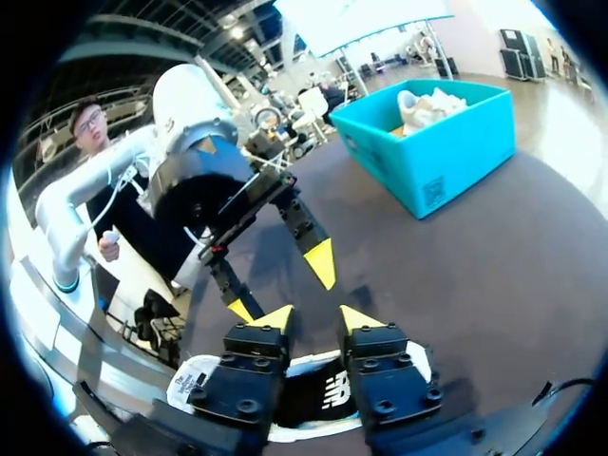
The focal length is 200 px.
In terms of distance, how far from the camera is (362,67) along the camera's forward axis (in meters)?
4.460

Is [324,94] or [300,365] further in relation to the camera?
[324,94]

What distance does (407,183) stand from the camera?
263 millimetres

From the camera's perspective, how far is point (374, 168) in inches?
15.33

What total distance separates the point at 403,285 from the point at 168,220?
27.2cm

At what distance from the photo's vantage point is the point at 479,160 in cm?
23.6

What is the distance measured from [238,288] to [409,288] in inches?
8.17

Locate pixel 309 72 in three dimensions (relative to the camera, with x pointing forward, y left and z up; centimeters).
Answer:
(477.8, 25.8, 504.9)

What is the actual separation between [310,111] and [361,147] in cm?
254.1

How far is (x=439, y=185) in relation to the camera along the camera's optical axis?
25.5cm

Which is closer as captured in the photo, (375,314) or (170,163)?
(170,163)

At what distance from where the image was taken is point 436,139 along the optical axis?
0.678 ft

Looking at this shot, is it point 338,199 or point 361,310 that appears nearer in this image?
point 361,310

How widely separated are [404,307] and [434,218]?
15.0cm

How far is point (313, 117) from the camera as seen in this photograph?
2.404m

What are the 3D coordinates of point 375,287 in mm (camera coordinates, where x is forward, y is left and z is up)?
(265, -81, -75)

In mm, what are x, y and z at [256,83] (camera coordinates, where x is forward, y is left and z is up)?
(4845, 1930, 4809)

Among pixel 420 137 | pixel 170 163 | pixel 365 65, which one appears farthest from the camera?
pixel 365 65

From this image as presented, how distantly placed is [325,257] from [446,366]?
0.597 ft

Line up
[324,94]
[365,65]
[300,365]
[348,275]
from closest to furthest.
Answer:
[300,365]
[348,275]
[324,94]
[365,65]

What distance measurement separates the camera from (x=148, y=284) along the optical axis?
6.722ft

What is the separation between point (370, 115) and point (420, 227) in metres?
0.400

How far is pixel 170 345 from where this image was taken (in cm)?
150.4
